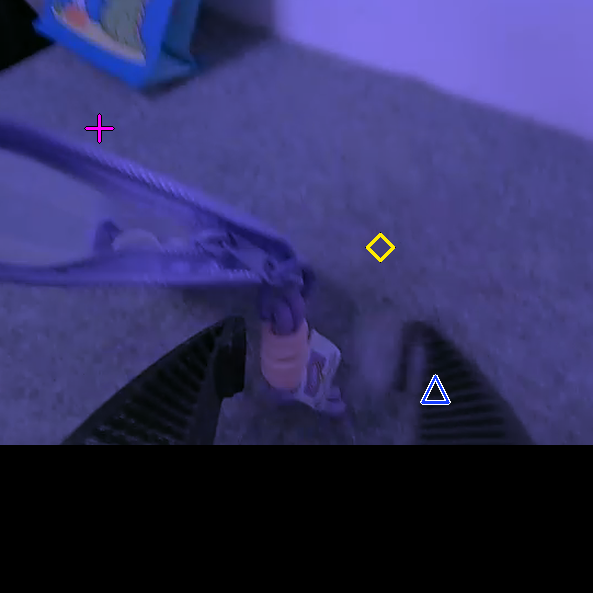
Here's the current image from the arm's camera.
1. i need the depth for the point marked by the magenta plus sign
Measured from the camera, the point marked by the magenta plus sign is 45.1 cm away.
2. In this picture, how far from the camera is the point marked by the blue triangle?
The point marked by the blue triangle has a depth from the camera of 9.8 cm.
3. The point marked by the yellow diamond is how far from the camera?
The image puts the point marked by the yellow diamond at a depth of 33.4 cm.
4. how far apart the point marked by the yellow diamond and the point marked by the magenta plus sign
The straight-line distance between the point marked by the yellow diamond and the point marked by the magenta plus sign is 28.3 cm.
